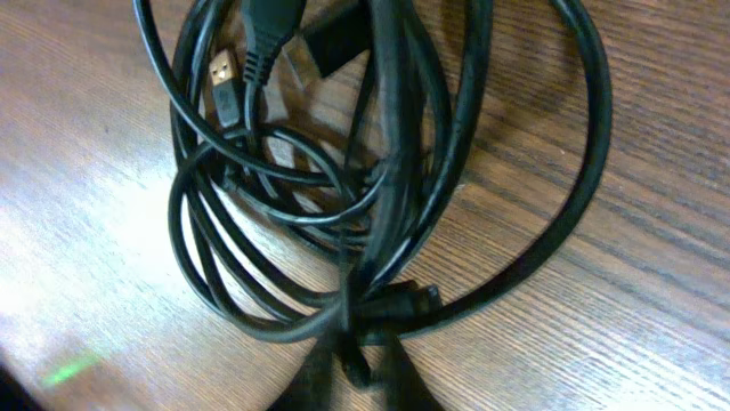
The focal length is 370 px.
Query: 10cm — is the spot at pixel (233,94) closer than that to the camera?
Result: Nope.
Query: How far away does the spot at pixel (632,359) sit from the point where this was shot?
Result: 12.0cm.
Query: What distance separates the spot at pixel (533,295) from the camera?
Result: 13.0cm.
